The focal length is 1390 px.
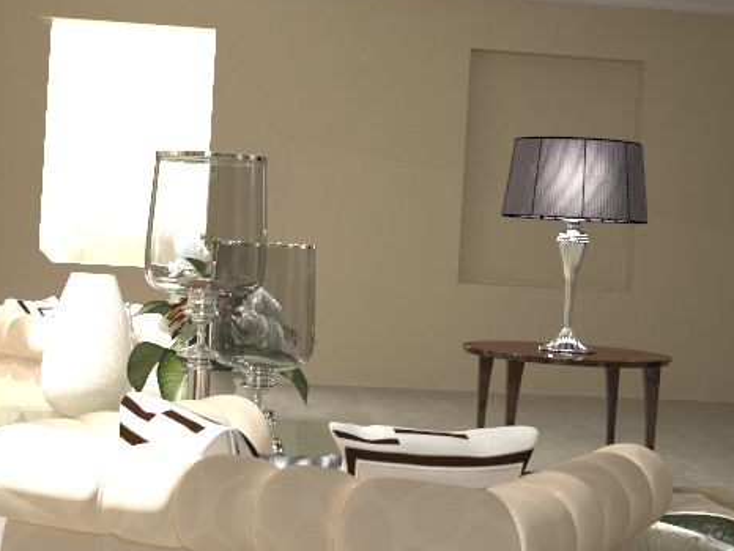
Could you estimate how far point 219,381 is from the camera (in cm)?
354

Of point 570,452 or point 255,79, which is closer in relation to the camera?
point 570,452

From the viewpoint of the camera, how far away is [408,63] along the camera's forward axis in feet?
25.7

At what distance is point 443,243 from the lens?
25.9 ft

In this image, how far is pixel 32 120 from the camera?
7557 mm

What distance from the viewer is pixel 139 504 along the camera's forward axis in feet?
5.86

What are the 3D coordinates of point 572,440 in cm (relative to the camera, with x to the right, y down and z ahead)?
(90, 72, 617)

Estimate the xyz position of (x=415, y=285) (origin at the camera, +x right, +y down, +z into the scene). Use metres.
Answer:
(0.27, 0.06, 7.89)

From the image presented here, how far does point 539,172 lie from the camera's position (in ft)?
14.4

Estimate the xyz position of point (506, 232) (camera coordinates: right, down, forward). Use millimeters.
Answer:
(808, -252, 8104)

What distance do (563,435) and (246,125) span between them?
8.58ft

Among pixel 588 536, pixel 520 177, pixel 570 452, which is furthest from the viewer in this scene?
pixel 570 452

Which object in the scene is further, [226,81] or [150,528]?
[226,81]

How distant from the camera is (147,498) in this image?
178 centimetres

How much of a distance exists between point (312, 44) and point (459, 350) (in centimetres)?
191

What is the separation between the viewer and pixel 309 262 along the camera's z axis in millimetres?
3061

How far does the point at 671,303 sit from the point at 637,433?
1781 millimetres

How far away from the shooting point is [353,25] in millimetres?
7789

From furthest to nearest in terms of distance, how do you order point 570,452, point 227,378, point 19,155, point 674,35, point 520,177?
point 674,35 > point 19,155 > point 570,452 > point 520,177 > point 227,378

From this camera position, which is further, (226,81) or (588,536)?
(226,81)

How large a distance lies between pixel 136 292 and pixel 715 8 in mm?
3694

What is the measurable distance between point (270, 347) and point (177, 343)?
2.67 feet

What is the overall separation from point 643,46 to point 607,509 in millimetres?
6534
